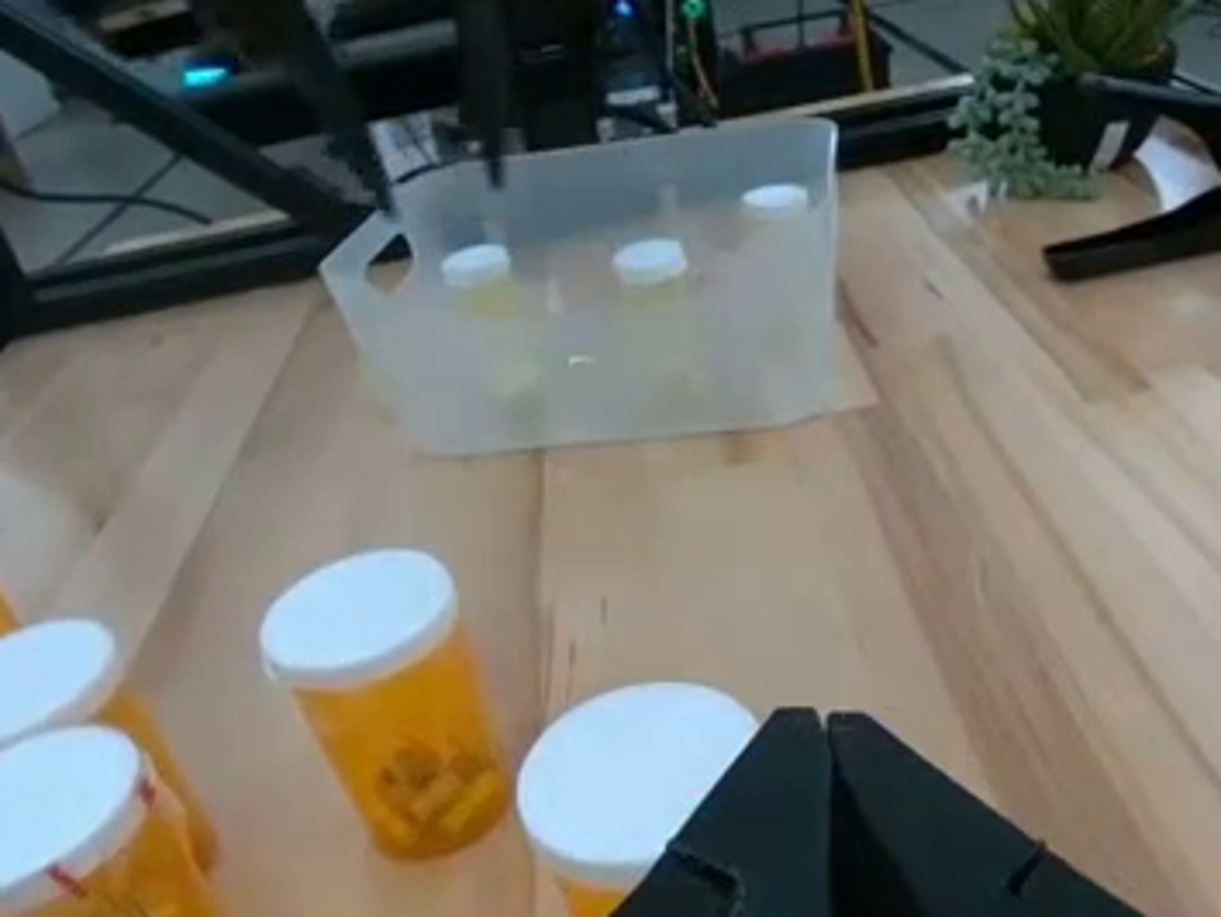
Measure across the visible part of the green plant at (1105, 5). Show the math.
True size: about 9.3 cm
Endpoints: (1012, 5), (1195, 5)
Apparent size = 1195 - 1012 = 183 px
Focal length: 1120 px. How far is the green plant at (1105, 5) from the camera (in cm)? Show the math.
Depth = focal length * true size / apparent size = 1120 * 9.3 / 183 = 56.9 cm
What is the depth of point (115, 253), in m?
0.705
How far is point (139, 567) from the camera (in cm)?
42.5
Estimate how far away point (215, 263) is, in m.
0.676
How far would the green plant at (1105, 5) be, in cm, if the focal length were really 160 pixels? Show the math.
Depth = focal length * true size / apparent size = 160 * 9.3 / 183 = 8.1 cm
